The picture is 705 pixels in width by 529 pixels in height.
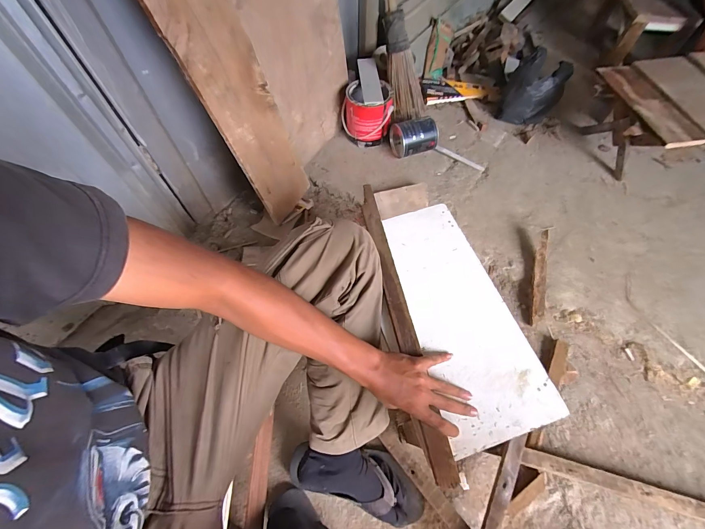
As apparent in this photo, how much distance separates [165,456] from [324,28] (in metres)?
1.05

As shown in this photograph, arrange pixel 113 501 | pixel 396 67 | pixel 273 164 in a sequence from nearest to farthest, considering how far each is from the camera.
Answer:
pixel 113 501 → pixel 273 164 → pixel 396 67

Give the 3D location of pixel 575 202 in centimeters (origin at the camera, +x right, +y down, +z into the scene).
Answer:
(67.9, -18.8, 95.2)

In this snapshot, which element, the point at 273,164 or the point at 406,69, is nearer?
the point at 273,164

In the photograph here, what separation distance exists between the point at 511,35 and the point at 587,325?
1312mm

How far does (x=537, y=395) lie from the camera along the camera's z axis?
0.47 metres

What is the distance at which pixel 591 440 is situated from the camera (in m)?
0.67

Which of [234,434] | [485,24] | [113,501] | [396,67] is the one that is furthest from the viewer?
[485,24]

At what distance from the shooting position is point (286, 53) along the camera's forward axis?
87.9cm

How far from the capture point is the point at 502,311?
545 mm

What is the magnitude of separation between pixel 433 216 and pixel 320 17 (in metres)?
0.69

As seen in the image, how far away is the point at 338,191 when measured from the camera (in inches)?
39.91

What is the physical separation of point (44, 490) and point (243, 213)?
0.85m

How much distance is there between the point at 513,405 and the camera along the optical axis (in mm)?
469

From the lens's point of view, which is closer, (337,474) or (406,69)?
(337,474)

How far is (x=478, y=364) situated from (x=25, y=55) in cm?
89.9

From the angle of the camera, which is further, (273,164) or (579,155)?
(579,155)

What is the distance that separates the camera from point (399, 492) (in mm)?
603

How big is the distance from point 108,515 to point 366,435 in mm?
367

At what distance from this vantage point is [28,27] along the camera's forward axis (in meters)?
0.50

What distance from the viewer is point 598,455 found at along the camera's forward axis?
2.144 feet

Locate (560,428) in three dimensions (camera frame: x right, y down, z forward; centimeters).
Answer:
(45.7, 36.0, 68.7)

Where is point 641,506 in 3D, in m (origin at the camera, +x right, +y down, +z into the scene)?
(0.578, 0.484, 0.625)
